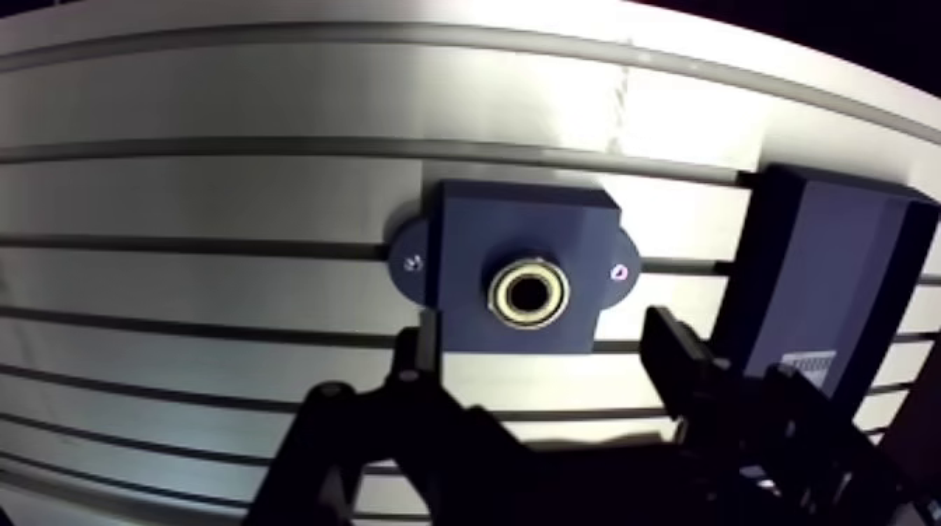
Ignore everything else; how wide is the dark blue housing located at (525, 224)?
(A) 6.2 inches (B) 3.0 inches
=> B
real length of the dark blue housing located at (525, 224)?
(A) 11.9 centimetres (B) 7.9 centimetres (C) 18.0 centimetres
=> A
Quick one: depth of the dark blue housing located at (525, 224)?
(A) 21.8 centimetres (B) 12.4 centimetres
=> A
